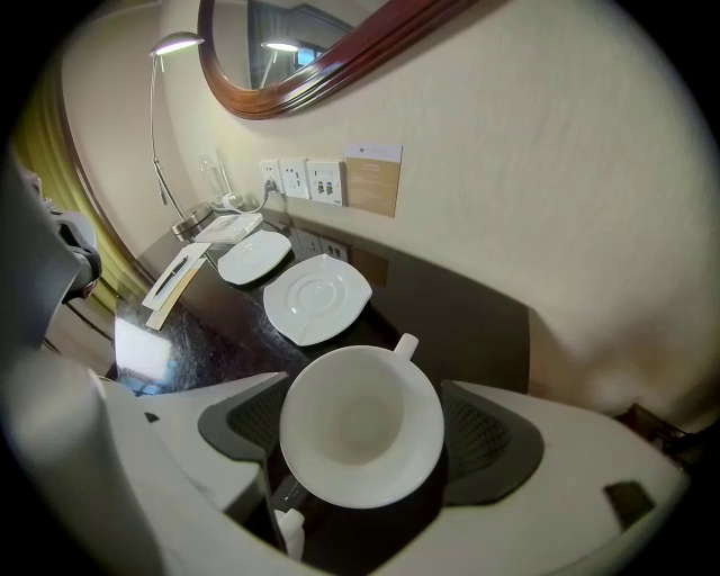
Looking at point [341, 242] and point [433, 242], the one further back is point [341, 242].
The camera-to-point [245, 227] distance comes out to 13.8 in.
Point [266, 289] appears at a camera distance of 9.3 in.
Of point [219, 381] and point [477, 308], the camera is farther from point [477, 308].
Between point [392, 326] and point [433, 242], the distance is 6.6 in.
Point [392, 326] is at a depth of 8.4 in.
